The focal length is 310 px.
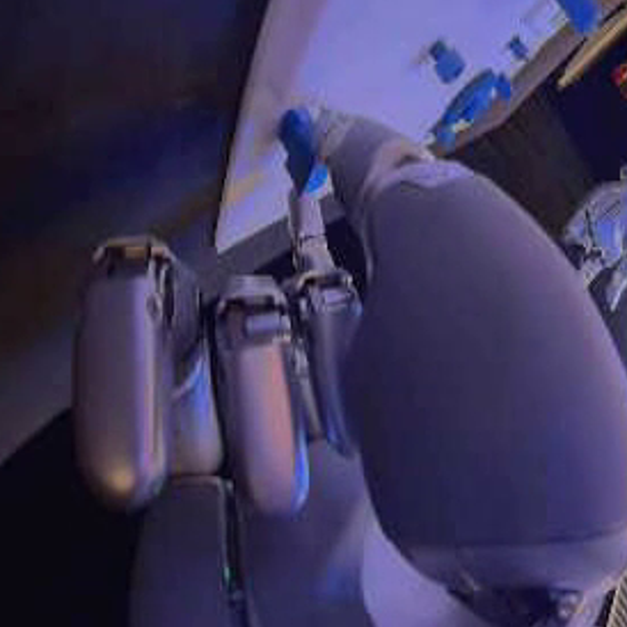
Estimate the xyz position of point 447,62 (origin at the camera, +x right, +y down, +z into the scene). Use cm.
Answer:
(5.5, -8.7, 10.5)

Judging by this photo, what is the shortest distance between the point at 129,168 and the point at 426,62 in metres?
0.136

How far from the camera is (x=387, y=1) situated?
73mm

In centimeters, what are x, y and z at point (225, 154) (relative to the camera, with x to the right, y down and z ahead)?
(-4.2, -5.6, 13.2)

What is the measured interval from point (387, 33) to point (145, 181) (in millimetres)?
104

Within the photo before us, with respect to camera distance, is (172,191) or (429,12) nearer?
(429,12)

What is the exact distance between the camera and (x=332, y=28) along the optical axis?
7.5 cm

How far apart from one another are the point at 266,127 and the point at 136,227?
0.228 ft

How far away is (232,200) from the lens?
15.6cm

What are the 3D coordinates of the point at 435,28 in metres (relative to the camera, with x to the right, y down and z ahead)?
(0.047, -0.096, 0.098)

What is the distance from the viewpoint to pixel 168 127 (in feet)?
0.323

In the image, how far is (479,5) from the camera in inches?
3.77

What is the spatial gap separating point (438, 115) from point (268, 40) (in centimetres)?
22.1

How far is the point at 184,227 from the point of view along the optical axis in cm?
15.9

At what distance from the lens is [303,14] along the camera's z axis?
0.232ft

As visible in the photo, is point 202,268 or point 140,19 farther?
point 202,268

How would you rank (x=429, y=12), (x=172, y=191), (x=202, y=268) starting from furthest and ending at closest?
(x=202, y=268) > (x=172, y=191) > (x=429, y=12)

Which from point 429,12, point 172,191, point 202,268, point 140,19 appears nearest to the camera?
point 140,19

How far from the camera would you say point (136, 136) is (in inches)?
3.64

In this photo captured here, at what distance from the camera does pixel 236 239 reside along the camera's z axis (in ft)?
0.664

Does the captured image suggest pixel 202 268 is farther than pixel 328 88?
Yes

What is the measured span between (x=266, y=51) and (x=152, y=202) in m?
0.073
